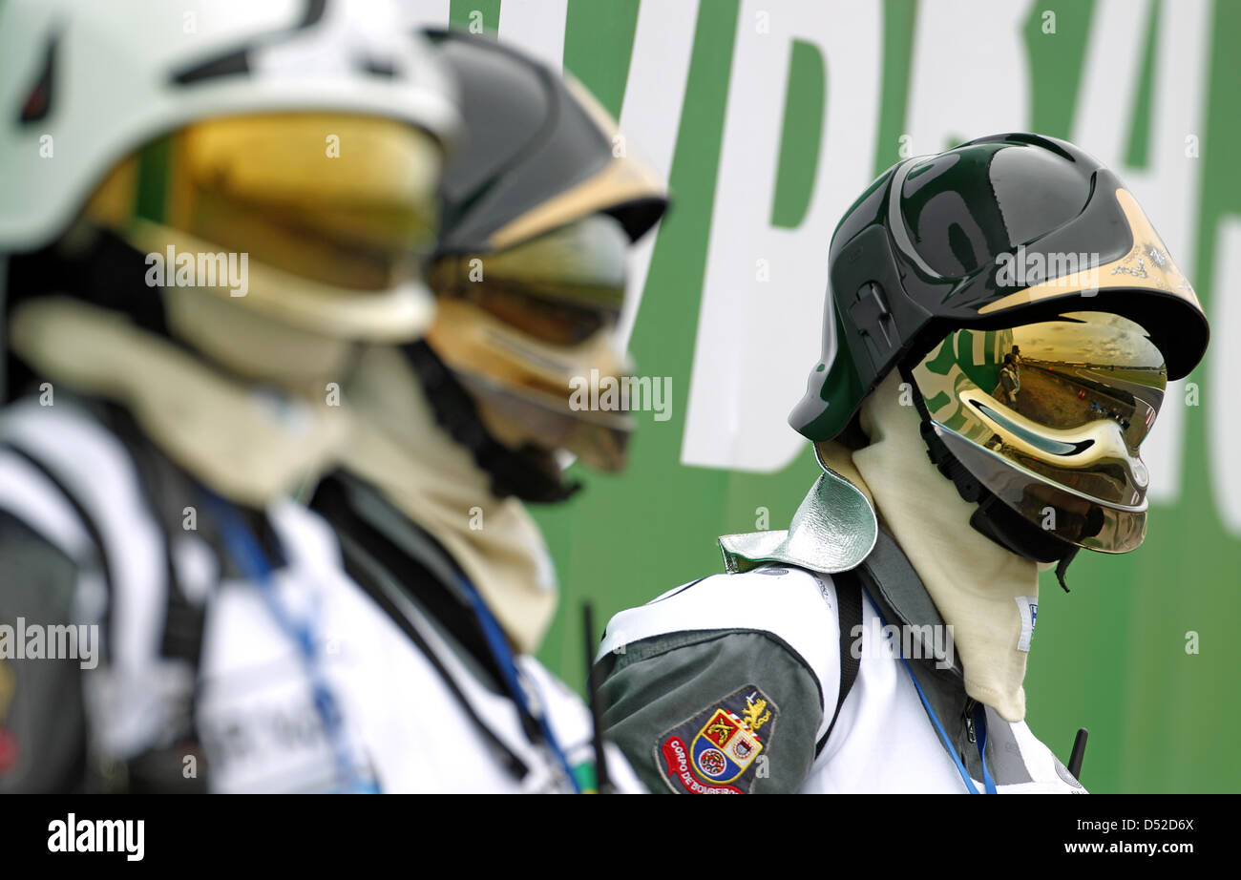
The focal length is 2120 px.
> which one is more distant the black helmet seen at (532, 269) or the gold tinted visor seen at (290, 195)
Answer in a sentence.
That would be the black helmet.
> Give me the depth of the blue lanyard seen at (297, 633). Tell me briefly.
1.189 metres or so.
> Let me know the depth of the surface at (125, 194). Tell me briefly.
Around 1.151 metres.
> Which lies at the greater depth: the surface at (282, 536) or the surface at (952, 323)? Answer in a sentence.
My answer is the surface at (952, 323).
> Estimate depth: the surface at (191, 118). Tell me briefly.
Close to 1.142 metres.
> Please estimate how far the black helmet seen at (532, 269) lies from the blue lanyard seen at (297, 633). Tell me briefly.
About 0.294 metres, straight-line.
